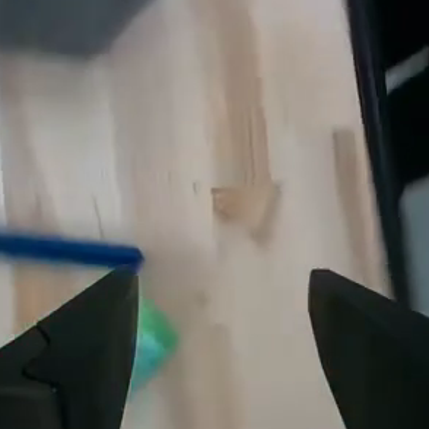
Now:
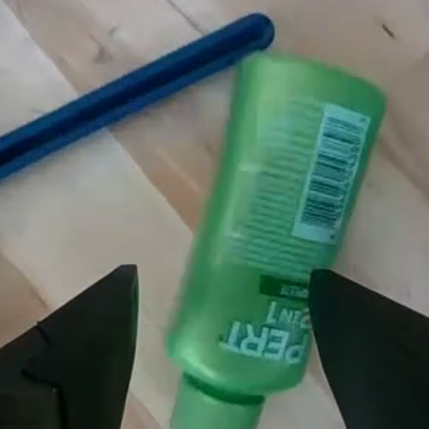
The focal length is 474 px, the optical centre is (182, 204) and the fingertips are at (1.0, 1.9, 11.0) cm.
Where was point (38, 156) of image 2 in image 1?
out of view
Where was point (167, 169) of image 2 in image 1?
[27, 304]
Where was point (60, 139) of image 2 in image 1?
out of view
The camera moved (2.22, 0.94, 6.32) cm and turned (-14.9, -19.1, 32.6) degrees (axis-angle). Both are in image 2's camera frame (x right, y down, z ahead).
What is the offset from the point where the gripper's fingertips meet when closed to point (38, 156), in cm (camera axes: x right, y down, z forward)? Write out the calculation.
In image 1: out of view, so can't triangulate
Estimated depth: about 12.7 cm
Right of the camera = (x - centre x) * depth / focal length = (38 - 182) * 12.7 / 474 = -3.9 cm
Down from the camera = (y - centre y) * depth / focal length = (156 - 204) * 12.7 / 474 = -1.3 cm
Offset = (right, down, depth) - fingertips = (-3.9, -1.3, 12.7) - (1.0, 1.9, 11.0) = (-4.9, -3.2, 1.7) cm
Between the fingers? no
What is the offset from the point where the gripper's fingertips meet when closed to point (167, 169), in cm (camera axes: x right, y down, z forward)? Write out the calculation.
In image 1: (27, 304)
Lens distortion: small
With the camera's turn undone = (27, 304) rotated by (14.9, 19.1, -32.6) degrees = (224, 204)
Disparity in x = 224 - 167 = 57 px
Pixels from centre = 224 - 182 = 42 px
Depth = (focal length * move right - pixels from centre * move ahead) / disparity = (474 * 2.22 - 42 * 6.32) / 57 = (1052.28 - 265.44) / 57 = 786.84 / 57 = 13.8 cm
Right of the camera = (x - centre x) * depth / focal length = (167 - 182) * 13.8 / 474 = -0.4 cm
Down from the camera = (y - centre y) * depth / focal length = (169 - 204) * 13.8 / 474 = -1.0 cm
Offset = (right, down, depth) - fingertips = (-0.4, -1.0, 13.8) - (1.0, 1.9, 11.0) = (-1.4, -2.9, 2.8) cm
Between the fingers? no
